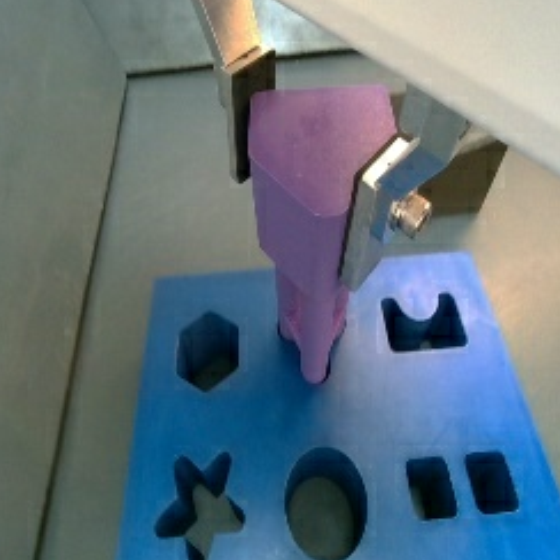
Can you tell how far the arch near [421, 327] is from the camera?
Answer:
The arch near [421, 327] appears at a camera distance of 240 millimeters.
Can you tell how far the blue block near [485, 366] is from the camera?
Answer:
The blue block near [485, 366] appears at a camera distance of 219 millimeters.
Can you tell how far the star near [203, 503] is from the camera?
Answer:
The star near [203, 503] appears at a camera distance of 232 millimeters.
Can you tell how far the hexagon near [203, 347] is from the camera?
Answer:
The hexagon near [203, 347] appears at a camera distance of 258 millimeters.
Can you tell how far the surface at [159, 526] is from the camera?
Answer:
The surface at [159, 526] appears at a camera distance of 188 millimeters.
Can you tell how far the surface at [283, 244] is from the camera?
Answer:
The surface at [283, 244] appears at a camera distance of 148 millimeters.
